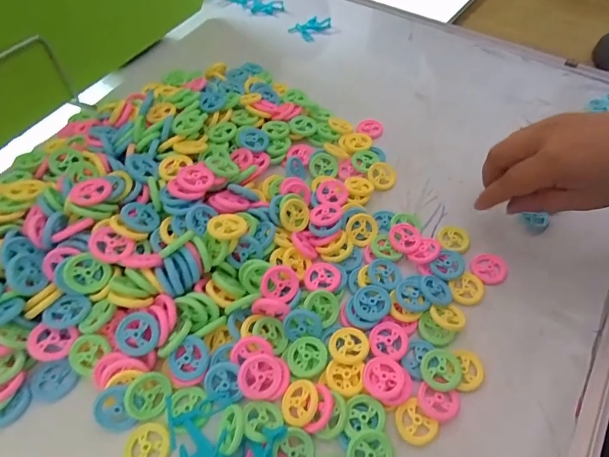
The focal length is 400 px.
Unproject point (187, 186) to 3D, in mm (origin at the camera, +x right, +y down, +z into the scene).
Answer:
(-95, -35, 343)

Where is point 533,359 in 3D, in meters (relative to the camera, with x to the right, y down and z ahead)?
(0.187, 0.107, 0.304)

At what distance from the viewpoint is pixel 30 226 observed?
0.333 meters

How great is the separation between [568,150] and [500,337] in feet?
0.526

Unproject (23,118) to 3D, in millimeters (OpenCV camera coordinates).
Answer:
(-299, -118, 463)

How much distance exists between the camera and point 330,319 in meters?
0.311

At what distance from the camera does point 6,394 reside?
0.961 ft

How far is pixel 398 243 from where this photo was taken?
1.136 feet

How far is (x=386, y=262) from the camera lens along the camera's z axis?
33.4cm

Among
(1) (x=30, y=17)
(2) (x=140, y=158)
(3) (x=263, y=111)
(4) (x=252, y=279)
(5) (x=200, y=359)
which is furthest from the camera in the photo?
(1) (x=30, y=17)

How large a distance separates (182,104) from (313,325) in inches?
10.59

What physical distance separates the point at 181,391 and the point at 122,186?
17.8 cm

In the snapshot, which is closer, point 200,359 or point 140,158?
point 200,359

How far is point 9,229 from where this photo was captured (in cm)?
35.3

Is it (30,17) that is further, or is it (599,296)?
(30,17)

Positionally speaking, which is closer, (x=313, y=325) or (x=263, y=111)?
(x=313, y=325)

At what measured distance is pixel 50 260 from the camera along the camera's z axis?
1.052 feet

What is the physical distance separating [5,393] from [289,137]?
0.318m

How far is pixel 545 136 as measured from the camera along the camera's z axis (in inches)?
10.91

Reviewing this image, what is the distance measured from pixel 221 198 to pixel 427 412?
0.233 meters

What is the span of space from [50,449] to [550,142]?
467 mm

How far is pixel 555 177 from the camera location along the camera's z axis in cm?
27.7

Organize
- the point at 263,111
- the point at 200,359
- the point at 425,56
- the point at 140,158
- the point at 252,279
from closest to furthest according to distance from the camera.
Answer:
the point at 200,359 < the point at 252,279 < the point at 140,158 < the point at 263,111 < the point at 425,56
